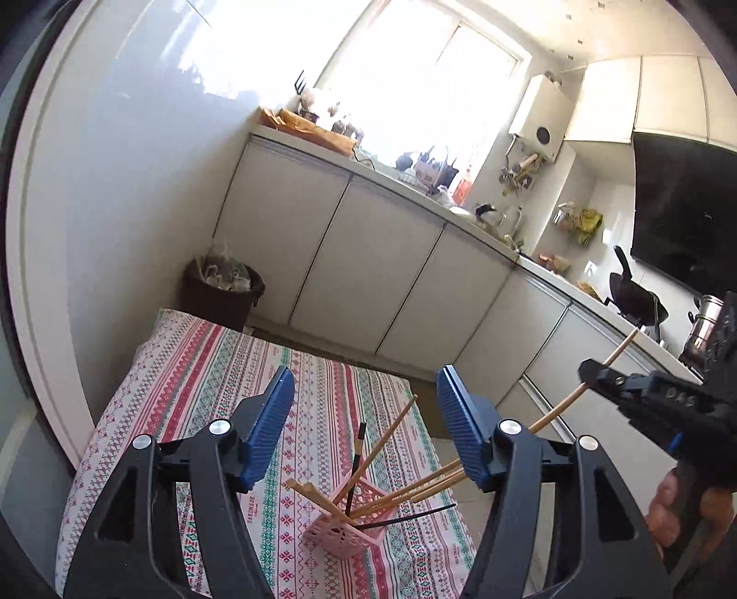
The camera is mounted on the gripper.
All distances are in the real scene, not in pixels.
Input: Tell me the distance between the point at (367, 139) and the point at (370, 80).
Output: around 41.0 cm
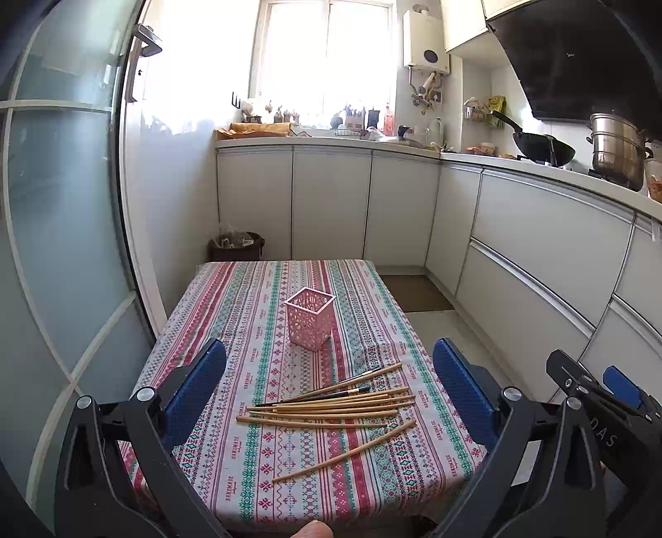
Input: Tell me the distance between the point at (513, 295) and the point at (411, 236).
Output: around 74.1 cm
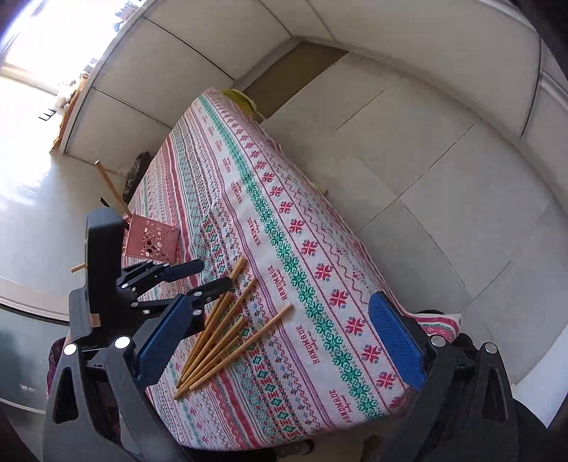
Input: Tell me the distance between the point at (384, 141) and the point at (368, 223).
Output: around 23.3 cm
